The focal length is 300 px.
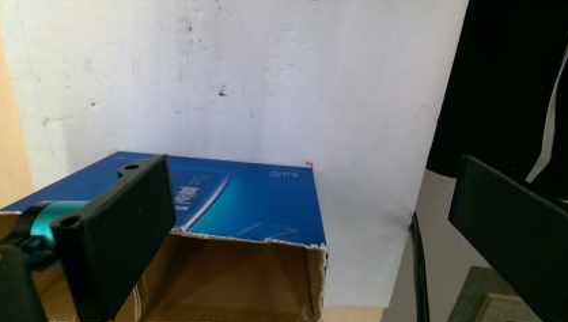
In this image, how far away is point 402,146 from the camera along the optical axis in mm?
357

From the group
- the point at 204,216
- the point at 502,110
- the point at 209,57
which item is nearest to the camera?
the point at 204,216

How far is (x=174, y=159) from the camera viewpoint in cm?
35.3

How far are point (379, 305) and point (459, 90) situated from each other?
33.2cm

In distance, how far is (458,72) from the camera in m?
0.404

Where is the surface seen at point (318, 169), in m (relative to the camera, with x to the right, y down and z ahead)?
(0.043, 0.010, 0.368)

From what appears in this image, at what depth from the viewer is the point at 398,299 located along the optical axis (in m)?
1.216

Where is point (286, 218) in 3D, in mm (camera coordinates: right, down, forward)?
(2, 48, 246)

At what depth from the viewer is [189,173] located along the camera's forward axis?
0.319 m

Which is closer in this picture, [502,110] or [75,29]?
[75,29]

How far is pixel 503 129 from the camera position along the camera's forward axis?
407 mm

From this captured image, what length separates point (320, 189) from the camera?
1.234ft

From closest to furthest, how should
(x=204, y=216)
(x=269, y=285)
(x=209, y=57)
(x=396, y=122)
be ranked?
(x=204, y=216) → (x=269, y=285) → (x=209, y=57) → (x=396, y=122)

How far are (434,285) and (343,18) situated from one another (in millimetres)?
1223

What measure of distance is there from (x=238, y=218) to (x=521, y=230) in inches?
7.67

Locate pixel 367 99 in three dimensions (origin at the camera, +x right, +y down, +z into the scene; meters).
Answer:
(0.096, -0.070, 0.340)

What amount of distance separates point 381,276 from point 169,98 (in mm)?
370

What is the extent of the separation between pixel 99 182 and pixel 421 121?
0.349 metres

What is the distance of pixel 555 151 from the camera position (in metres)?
0.402

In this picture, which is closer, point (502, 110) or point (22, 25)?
point (22, 25)

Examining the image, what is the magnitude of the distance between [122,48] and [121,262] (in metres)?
0.322

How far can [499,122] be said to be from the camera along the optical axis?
1.332 ft

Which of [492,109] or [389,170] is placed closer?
[389,170]
